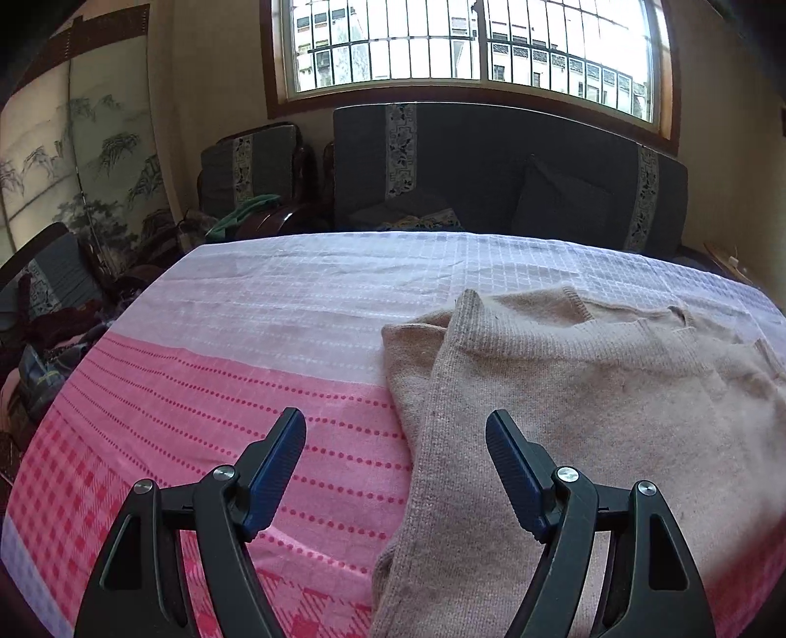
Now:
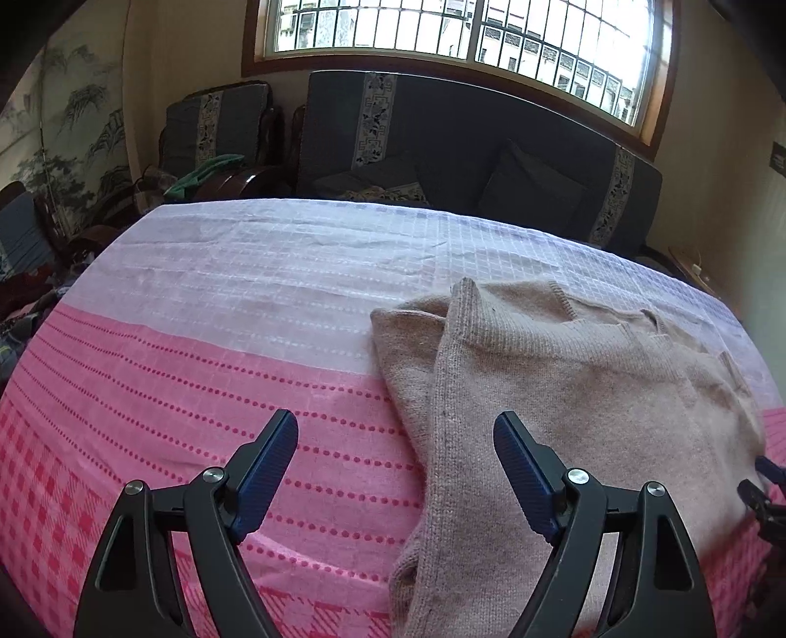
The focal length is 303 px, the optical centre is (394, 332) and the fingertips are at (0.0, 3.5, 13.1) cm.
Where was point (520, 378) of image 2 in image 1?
[520, 380]
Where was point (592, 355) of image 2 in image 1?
[600, 353]
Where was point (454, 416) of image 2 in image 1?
[442, 416]
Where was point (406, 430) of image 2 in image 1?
[404, 432]
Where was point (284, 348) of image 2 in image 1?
[305, 365]
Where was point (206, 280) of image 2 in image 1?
[240, 309]
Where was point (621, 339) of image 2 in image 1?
[636, 335]
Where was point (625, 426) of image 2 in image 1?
[638, 425]
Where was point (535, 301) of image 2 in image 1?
[549, 308]
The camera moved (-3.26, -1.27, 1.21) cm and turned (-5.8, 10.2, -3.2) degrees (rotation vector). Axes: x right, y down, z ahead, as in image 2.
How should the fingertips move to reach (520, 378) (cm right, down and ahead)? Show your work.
Match in image 1: (520, 380)
Lens distortion: small
Corrected for the turn = (520, 380) rotated by (5.8, -10.2, 3.2) degrees = (458, 352)
Parallax in x = 458 − 520 = -62 px
Pixels from centre = 458 − 394 = 64 px
Depth = (focal length × move right − pixels from centre × move ahead) / parallax = (303 × (-3.26) − 64 × 1.21) / (-62) = (-987.78 − 77.44) / (-62) = -1065.22 / (-62) = 17.2 cm
Right of the camera ≈ 7.7 cm
Down from the camera ≈ 2.8 cm
Offset = (right, down, depth) − fingertips = (7.7, 2.8, 17.2) − (0.0, 3.5, 13.1) = (7.7, -0.7, 4.1) cm
Would closing now pinch that exact spot? no
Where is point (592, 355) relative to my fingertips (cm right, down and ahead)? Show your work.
Match in image 1: (600, 353)
Lens distortion: significant, but it mostly cancels in the depth
Corrected for the turn = (600, 353) rotated by (5.8, -10.2, 3.2) degrees = (528, 331)
Parallax in x = 528 − 592 = -64 px
Pixels from centre = 528 − 394 = 134 px
Depth = (focal length × move right − pixels from centre × move ahead) / parallax = (303 × (-3.26) − 134 × 1.21) / (-64) = (-987.78 − 162.14) / (-64) = -1149.92 / (-64) = 18.0 cm
Right of the camera ≈ 14.0 cm
Down from the camera ≈ 1.6 cm
Offset = (right, down, depth) − fingertips = (14.0, 1.6, 18.0) − (0.0, 3.5, 13.1) = (14.0, -1.9, 4.9) cm
Would closing now pinch that exact spot? no
